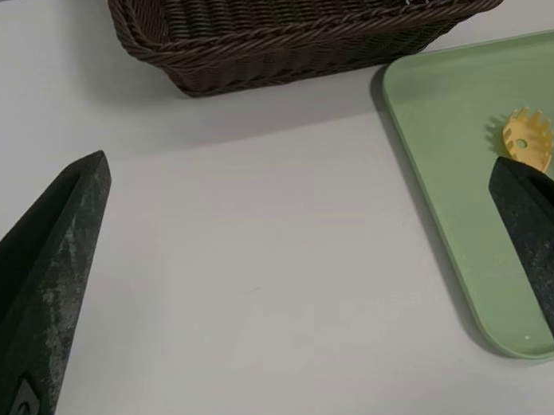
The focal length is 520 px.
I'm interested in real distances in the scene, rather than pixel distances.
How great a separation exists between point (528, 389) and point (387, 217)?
15.2cm

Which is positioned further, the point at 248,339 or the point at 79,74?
the point at 79,74

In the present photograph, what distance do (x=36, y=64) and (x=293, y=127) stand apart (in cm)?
24.6

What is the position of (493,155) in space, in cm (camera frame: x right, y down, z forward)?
(18.0, -4.3, 43.1)

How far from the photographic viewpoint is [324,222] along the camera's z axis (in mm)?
404

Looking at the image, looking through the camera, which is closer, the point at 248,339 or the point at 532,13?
the point at 248,339

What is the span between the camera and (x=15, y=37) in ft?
1.557

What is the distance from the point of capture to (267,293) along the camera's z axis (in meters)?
0.379

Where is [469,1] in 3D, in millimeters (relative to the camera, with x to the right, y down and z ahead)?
(142, -151, 375)

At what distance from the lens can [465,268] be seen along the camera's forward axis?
388 mm

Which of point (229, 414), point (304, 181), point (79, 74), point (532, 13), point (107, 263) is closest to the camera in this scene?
point (229, 414)

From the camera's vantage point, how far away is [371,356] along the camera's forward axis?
363 mm

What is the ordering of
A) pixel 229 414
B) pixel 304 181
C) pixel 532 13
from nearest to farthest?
pixel 229 414
pixel 304 181
pixel 532 13

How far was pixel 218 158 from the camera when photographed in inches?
16.74

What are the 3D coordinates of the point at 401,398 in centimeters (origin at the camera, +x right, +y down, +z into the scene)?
(8.3, 12.8, 35.2)

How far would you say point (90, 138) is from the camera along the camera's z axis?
16.93 inches

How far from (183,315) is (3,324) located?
30.4 centimetres

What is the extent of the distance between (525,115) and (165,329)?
336 millimetres

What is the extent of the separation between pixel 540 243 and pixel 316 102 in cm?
35.8

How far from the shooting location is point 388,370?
1.178 ft

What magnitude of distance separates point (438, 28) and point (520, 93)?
0.349ft

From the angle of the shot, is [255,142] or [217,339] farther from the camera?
[255,142]

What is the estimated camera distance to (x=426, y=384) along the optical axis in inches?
14.03
